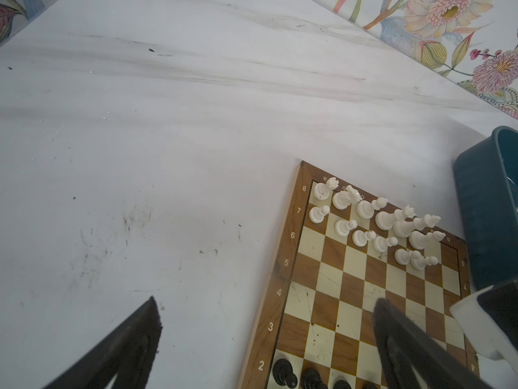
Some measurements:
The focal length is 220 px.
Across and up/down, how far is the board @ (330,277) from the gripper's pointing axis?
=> 63 millimetres right, 81 millimetres down
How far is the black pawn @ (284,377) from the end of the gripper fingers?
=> 112 millimetres
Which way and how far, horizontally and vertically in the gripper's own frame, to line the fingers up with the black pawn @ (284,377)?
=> 14 millimetres right, 107 millimetres down
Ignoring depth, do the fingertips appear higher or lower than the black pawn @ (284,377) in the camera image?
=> higher
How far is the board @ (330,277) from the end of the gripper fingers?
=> 137 millimetres
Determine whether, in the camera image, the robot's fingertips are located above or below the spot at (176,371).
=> above
